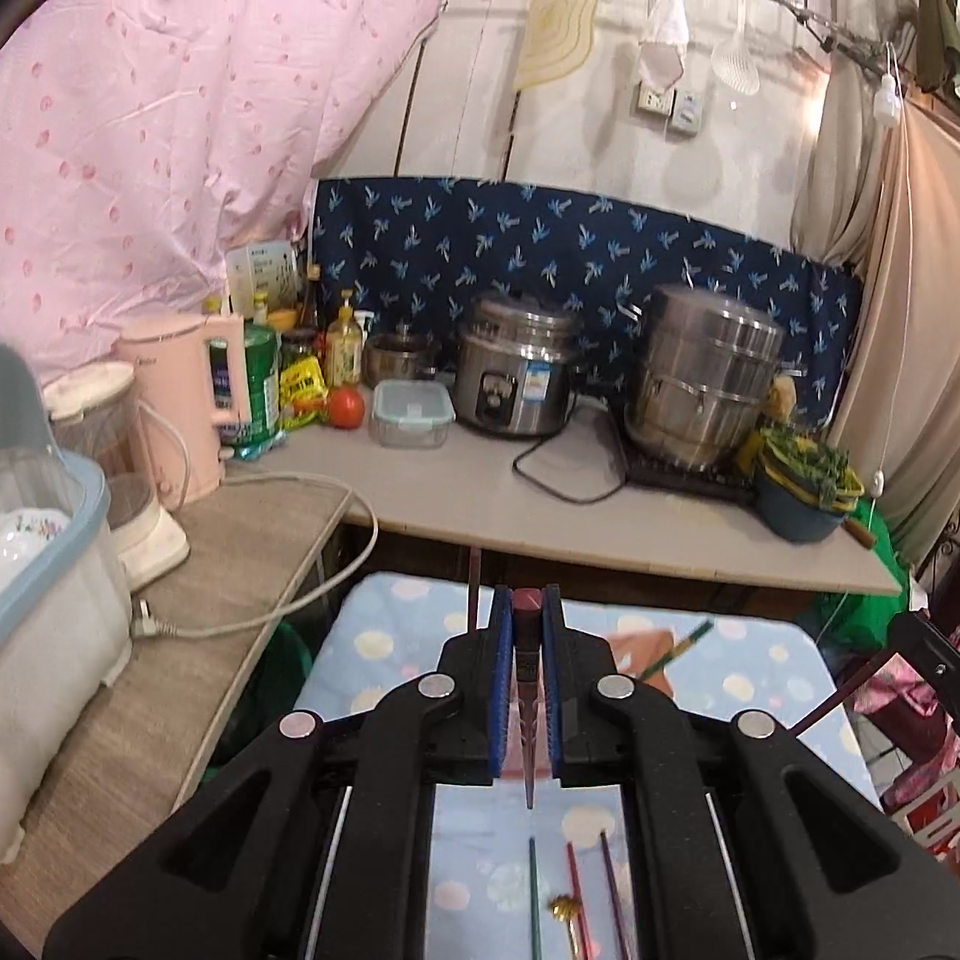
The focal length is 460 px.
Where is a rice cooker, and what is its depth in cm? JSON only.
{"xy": [515, 385], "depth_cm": 83.5}
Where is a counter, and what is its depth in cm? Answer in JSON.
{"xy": [526, 488], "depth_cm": 77.1}
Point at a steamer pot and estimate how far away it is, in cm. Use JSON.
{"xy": [710, 385], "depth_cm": 73.5}
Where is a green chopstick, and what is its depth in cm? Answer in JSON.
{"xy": [677, 650], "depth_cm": 31.2}
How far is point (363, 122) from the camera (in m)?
0.880
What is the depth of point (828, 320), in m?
0.939
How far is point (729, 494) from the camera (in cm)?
84.0
